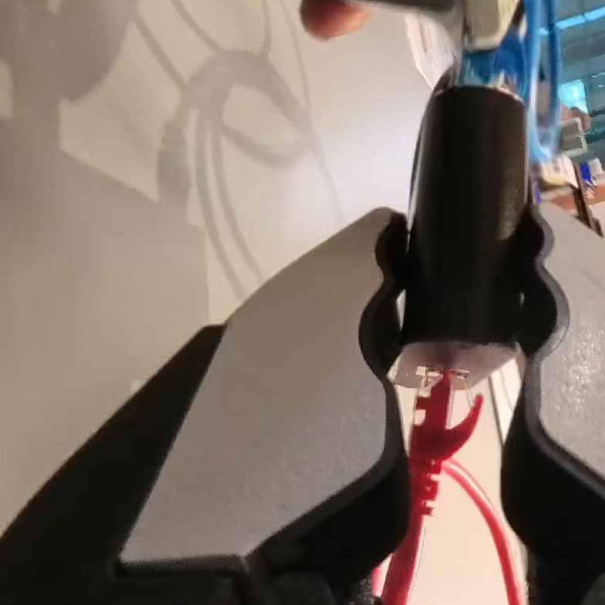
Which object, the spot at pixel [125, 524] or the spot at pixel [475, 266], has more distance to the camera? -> the spot at pixel [475, 266]
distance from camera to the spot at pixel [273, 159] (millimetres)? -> 273 mm
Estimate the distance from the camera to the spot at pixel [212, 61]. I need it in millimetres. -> 246 mm
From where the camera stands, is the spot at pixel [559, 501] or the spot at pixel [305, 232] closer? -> the spot at pixel [559, 501]
